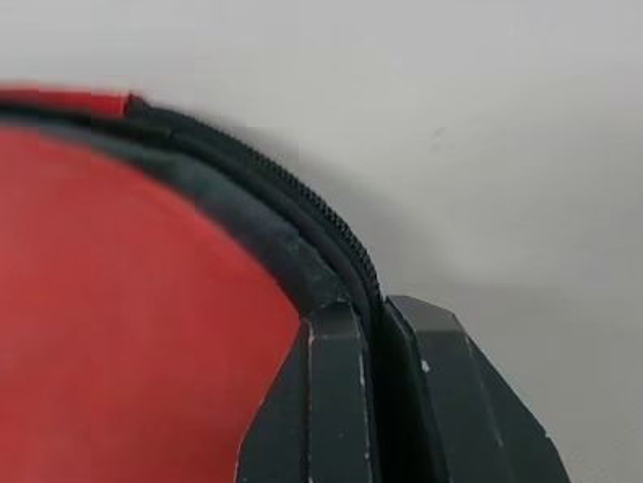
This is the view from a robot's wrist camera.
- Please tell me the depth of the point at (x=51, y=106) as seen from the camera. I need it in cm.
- 13.9 centimeters from the camera.
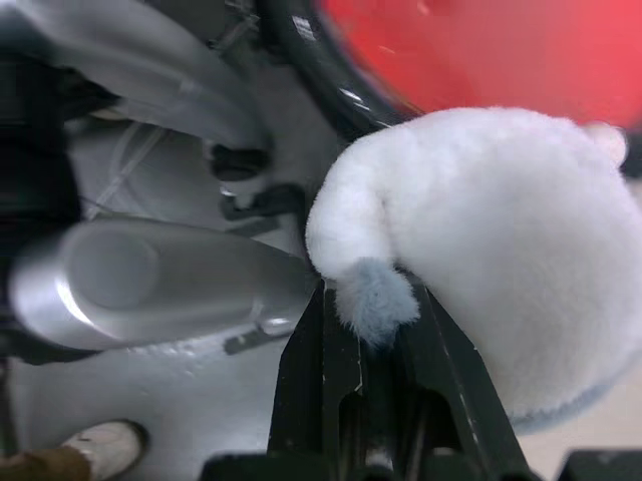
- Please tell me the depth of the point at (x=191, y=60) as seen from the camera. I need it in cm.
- 39.8 centimeters from the camera.
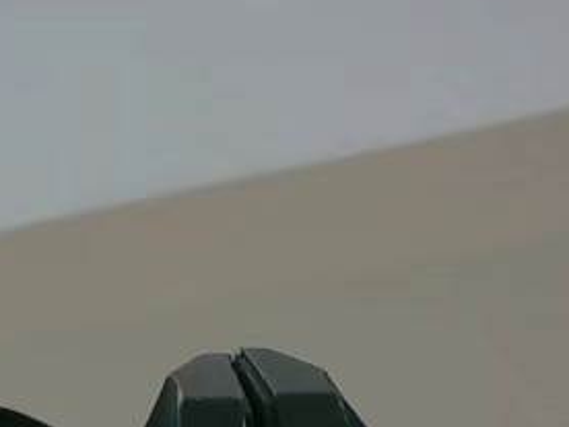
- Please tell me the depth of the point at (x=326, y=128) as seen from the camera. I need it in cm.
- 59.9 centimeters from the camera.
